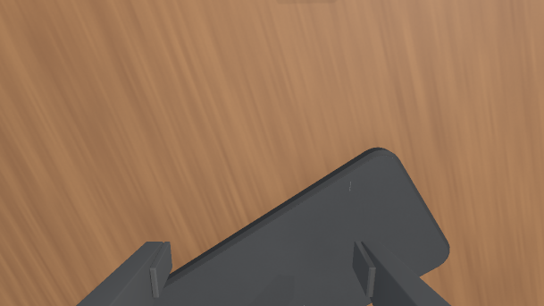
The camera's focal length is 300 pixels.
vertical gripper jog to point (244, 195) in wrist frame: up by 1.0 cm
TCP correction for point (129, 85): left by 5.8 cm, up by 6.2 cm
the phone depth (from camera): 14.2 cm
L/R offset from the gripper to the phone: right by 2.4 cm
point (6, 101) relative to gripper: left by 11.3 cm, up by 5.5 cm, forward by 3.2 cm
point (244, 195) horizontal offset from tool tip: left by 0.8 cm
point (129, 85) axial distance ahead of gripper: 3.2 cm
